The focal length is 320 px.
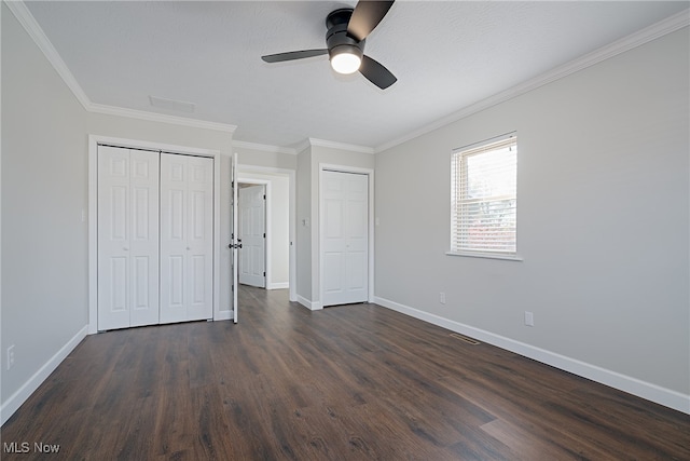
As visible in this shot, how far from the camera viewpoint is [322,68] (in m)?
2.72

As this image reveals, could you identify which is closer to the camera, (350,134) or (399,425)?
(399,425)

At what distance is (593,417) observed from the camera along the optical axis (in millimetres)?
1961

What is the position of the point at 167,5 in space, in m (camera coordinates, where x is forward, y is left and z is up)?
(1.96, 1.08, 1.37)

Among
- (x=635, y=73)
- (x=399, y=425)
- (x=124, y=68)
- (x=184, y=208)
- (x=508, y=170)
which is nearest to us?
(x=399, y=425)

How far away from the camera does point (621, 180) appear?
7.70 feet

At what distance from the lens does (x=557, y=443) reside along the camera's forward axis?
172cm

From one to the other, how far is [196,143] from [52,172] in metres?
1.64

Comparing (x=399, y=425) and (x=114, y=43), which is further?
(x=114, y=43)

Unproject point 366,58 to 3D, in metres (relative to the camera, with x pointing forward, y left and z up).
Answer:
(2.14, -0.14, 1.14)

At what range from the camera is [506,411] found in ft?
6.62

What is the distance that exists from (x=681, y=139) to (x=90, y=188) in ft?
16.8

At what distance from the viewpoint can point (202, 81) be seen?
2920mm

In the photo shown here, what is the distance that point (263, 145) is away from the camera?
4922mm

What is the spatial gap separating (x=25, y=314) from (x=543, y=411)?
3.41 meters

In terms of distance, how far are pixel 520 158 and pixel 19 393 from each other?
4.18 m

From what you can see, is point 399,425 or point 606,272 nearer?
point 399,425

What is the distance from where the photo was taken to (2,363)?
1.85m

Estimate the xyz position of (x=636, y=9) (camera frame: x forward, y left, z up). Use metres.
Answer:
(1.99, -1.80, 1.36)

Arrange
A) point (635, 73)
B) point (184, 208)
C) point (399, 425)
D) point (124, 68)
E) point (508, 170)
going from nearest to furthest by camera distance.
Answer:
point (399, 425), point (635, 73), point (124, 68), point (508, 170), point (184, 208)

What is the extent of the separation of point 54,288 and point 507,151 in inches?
166

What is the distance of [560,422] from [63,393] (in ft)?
10.6

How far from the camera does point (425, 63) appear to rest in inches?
104
